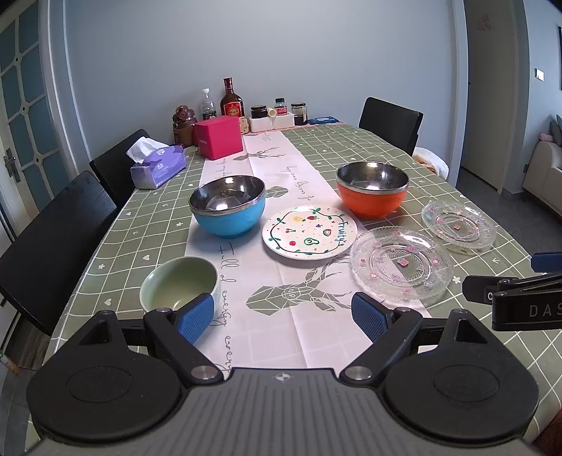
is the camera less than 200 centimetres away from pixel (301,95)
yes
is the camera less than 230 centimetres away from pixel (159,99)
yes
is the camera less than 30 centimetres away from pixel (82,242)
no
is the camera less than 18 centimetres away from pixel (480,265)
no
